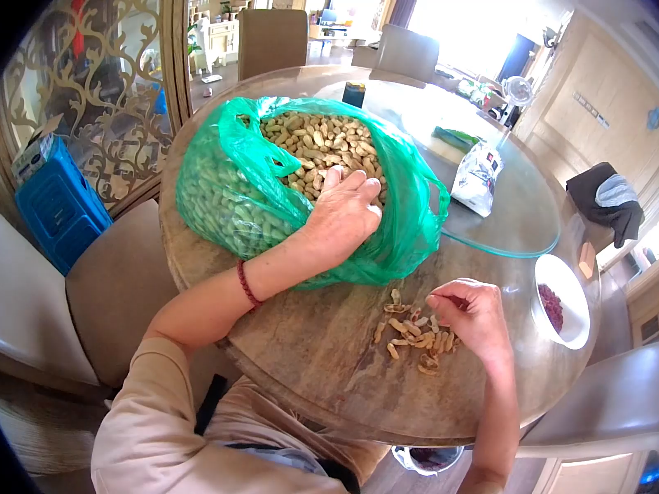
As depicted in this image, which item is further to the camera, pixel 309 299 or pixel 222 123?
pixel 309 299

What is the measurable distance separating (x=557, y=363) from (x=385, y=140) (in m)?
0.53

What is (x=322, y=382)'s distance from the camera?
0.901 feet

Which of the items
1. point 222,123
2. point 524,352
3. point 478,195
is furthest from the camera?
point 478,195

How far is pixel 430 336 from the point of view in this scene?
0.31 metres

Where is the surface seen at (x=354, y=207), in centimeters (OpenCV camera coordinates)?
(2.5, -4.2, 26.1)

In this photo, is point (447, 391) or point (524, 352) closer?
point (447, 391)

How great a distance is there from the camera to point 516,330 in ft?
1.12

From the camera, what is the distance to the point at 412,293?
0.36 m

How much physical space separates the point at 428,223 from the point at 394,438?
1.005 feet

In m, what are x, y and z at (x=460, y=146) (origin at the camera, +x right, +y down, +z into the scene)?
(0.373, -0.295, 0.620)

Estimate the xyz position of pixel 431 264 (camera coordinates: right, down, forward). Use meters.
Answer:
(0.169, 0.028, 0.397)

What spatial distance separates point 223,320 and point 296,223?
0.464 feet

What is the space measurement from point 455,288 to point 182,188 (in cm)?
38.7

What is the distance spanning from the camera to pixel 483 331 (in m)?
0.22

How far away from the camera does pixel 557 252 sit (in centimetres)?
48.2

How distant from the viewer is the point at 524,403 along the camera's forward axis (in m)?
0.26

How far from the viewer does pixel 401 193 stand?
328 mm

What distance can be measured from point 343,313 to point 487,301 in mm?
183

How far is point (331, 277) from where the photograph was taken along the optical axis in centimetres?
30.5

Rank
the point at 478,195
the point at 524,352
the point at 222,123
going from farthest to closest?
the point at 478,195, the point at 524,352, the point at 222,123

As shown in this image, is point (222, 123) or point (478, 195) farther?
point (478, 195)

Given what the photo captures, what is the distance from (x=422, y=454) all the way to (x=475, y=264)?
0.79 metres
